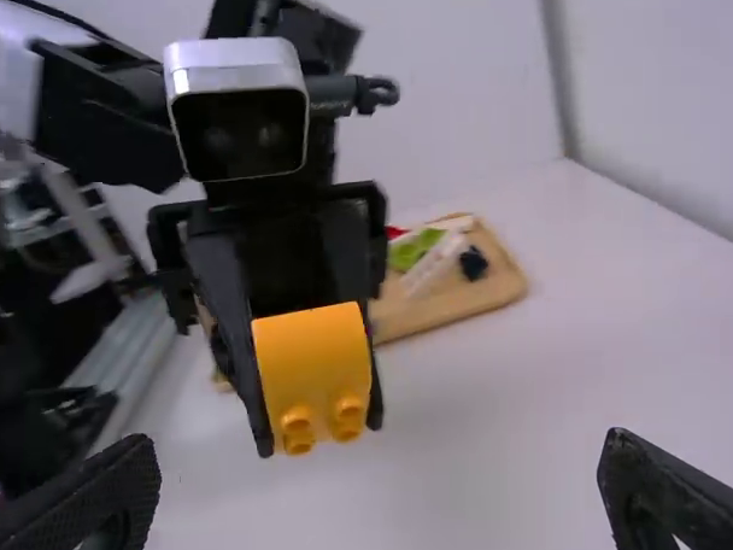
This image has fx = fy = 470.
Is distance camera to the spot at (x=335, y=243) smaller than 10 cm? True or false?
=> false
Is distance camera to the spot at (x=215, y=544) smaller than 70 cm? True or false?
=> true
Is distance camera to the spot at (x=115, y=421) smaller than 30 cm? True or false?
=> false
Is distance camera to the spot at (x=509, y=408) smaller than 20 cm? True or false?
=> false
